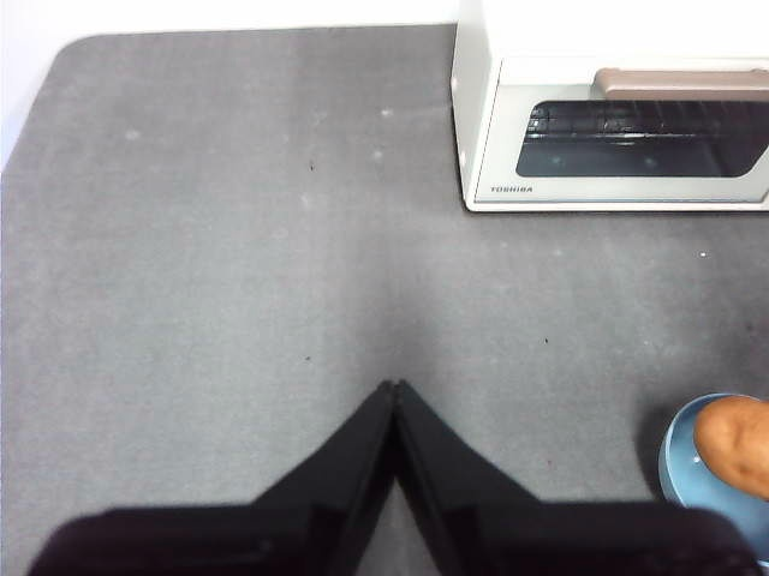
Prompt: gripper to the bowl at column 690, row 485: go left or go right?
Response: right

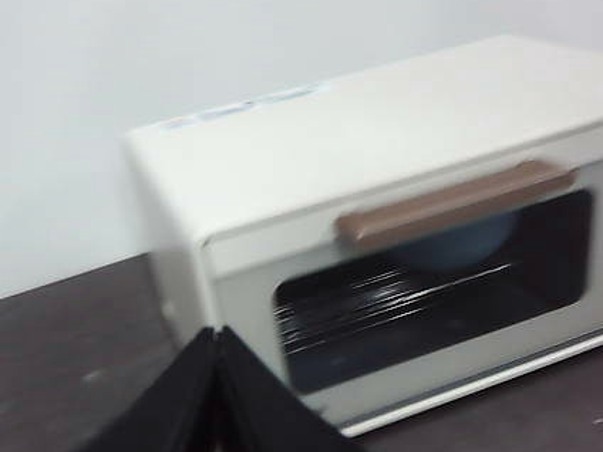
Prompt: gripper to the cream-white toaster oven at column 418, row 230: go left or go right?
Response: right

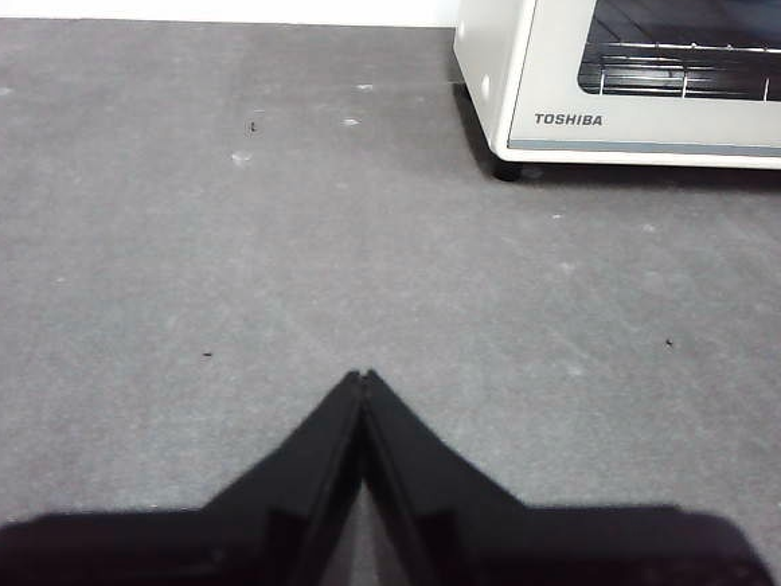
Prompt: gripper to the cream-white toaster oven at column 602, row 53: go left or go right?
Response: right

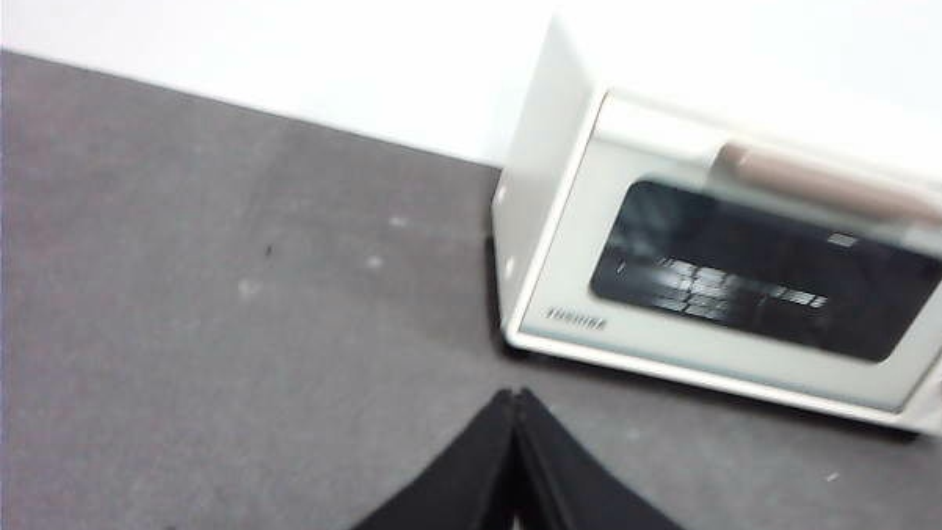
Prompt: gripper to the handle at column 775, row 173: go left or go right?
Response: right

